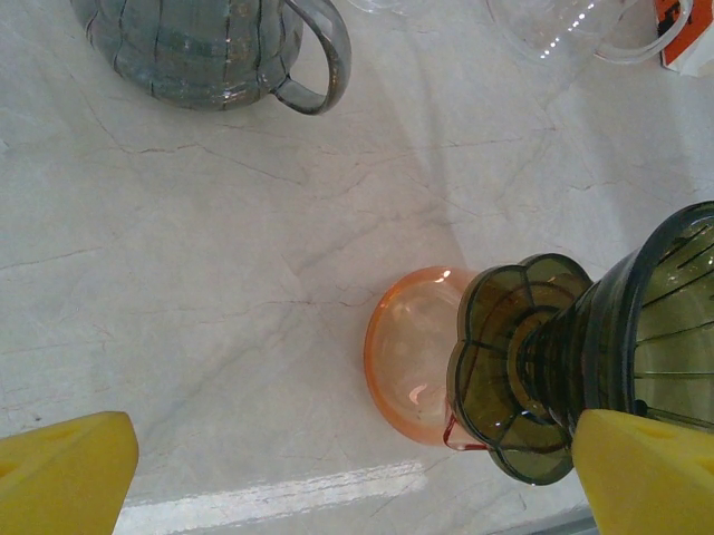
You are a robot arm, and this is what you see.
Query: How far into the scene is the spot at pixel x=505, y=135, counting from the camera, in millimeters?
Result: approximately 314 millimeters
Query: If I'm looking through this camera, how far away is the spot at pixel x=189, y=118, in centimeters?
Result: approximately 22.9 centimeters
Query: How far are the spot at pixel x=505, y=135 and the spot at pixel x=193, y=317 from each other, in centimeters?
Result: approximately 24.4 centimeters
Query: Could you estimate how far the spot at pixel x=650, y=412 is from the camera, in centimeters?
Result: approximately 17.8 centimeters
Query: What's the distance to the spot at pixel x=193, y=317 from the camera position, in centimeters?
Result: approximately 22.0 centimeters
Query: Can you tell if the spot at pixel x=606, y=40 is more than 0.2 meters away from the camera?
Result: yep
